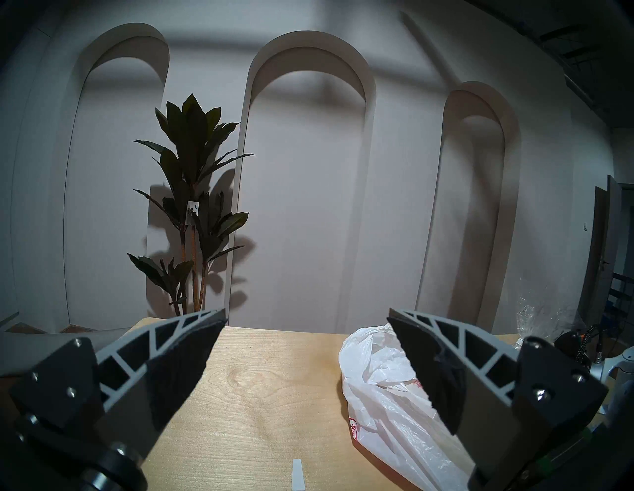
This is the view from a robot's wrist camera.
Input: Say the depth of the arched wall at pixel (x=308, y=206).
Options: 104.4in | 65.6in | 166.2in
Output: 65.6in
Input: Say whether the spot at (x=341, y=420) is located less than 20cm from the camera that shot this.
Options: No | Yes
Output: No
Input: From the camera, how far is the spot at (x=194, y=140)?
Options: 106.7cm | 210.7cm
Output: 106.7cm
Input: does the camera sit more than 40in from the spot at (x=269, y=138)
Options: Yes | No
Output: Yes
